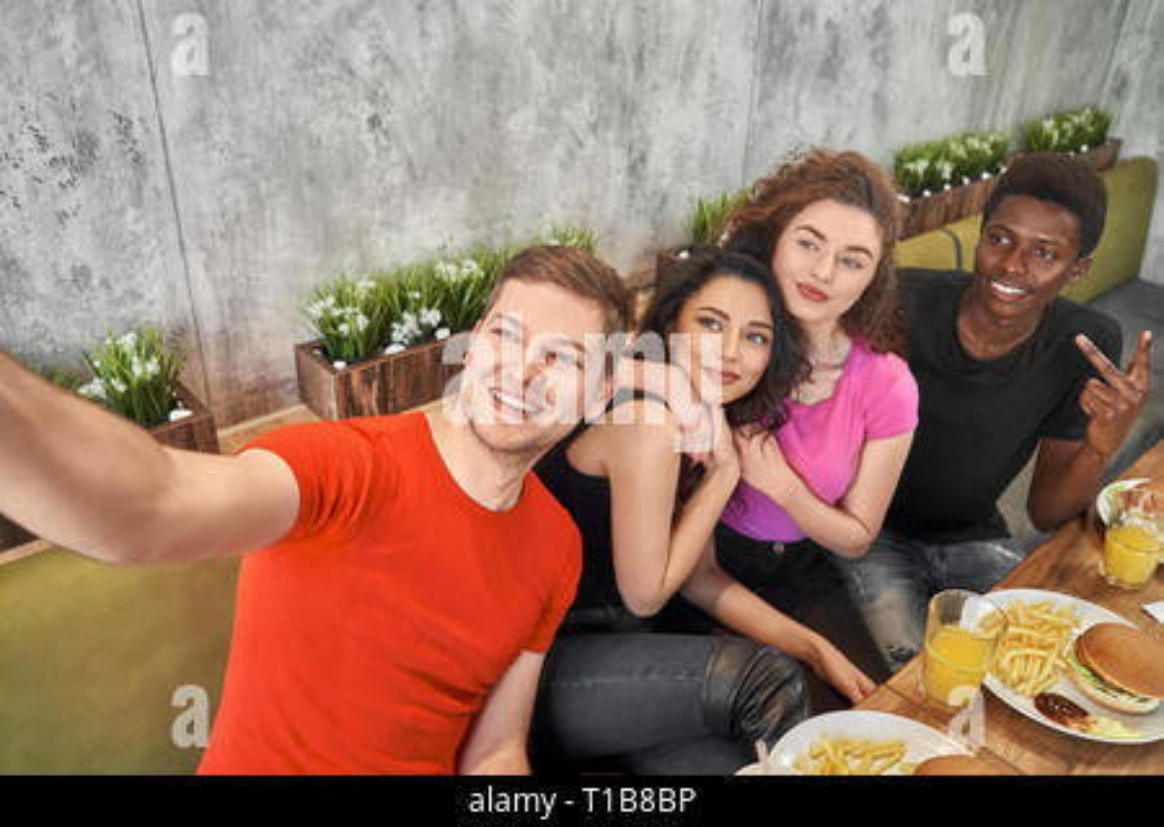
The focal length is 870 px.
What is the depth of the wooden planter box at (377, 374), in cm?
184.5
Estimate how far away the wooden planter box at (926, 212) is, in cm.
325.5
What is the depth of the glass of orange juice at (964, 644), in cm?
117.6
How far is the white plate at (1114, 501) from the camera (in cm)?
160.8
